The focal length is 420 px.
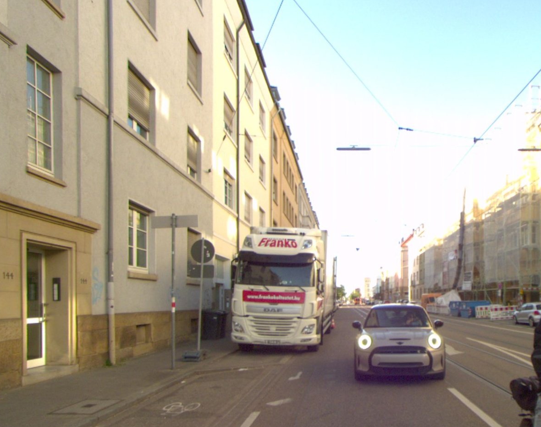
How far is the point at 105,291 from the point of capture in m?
9.84

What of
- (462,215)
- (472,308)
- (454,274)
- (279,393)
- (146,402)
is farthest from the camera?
(454,274)

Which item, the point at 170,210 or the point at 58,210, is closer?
the point at 58,210

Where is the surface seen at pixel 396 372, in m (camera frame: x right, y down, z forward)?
(2.12, 2.65, 6.46)

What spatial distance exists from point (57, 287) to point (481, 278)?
36.4 m

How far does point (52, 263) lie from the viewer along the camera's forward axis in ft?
29.1

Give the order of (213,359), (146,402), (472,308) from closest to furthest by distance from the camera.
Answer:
1. (146,402)
2. (213,359)
3. (472,308)

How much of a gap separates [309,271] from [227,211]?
8.45 m

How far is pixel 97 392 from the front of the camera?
7.44m

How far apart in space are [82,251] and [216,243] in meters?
8.55

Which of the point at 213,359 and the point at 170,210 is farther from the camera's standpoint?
the point at 170,210

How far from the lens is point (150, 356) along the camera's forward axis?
38.0 ft

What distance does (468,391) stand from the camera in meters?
6.31

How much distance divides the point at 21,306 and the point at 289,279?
19.7 ft

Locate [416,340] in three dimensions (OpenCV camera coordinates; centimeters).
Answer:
(265, 225, 697)

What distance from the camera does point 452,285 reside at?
4671cm

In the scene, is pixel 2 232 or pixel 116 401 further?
pixel 2 232

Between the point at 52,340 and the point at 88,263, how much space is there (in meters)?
1.67

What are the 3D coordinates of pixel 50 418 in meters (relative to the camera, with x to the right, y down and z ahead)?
(-2.90, 2.79, 6.01)

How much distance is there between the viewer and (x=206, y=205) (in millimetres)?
16839

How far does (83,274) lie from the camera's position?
30.5 ft

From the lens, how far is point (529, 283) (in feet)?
88.4

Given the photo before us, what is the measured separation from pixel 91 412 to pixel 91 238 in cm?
430
